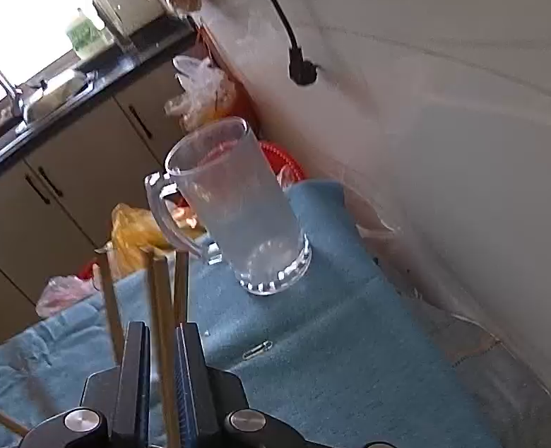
Looking at pixel (232, 141) and pixel (372, 238), the camera sits closer to pixel (232, 141).
The camera's distance to pixel (286, 364) comes out to 0.344 metres.
The image puts pixel (186, 193) at a depth of 0.365 metres.
Comparing how far pixel (76, 165) and pixel (420, 278) are from the camera, the farther is pixel (76, 165).
